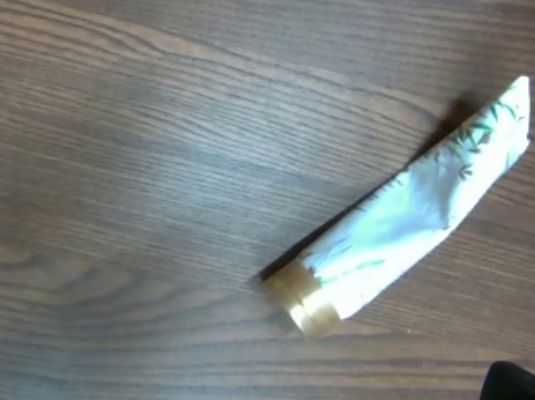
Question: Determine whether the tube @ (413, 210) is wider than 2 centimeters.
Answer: yes

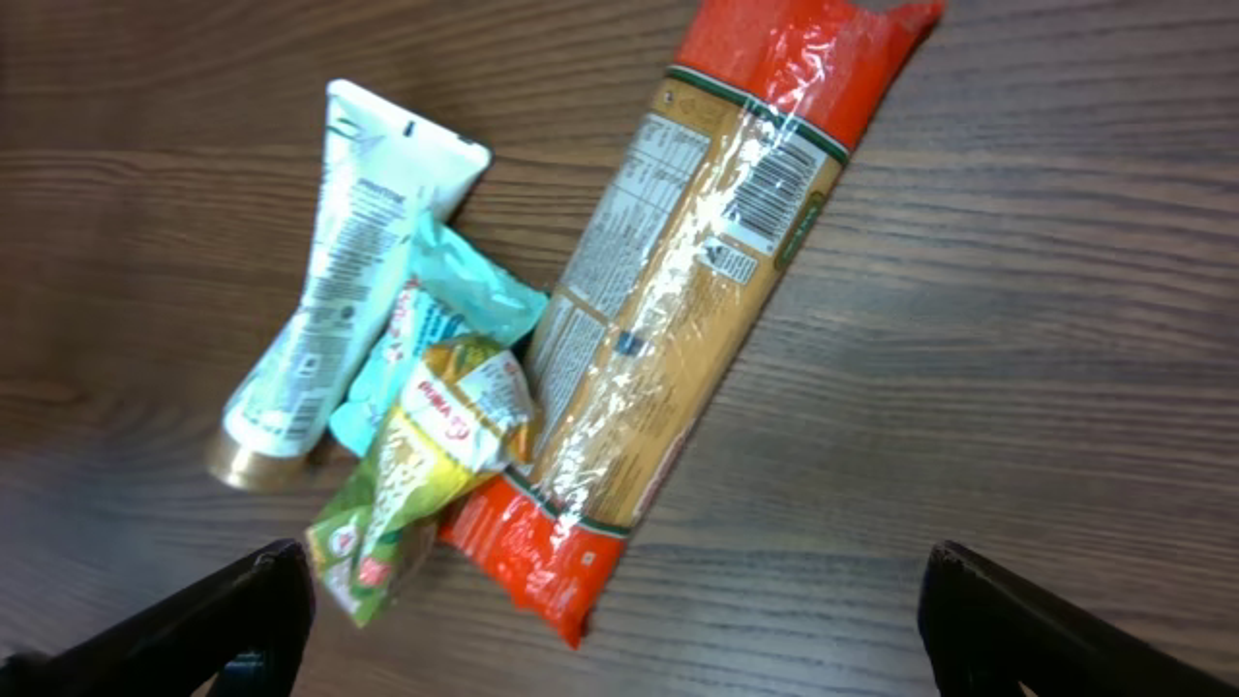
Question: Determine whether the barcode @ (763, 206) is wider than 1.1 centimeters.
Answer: yes

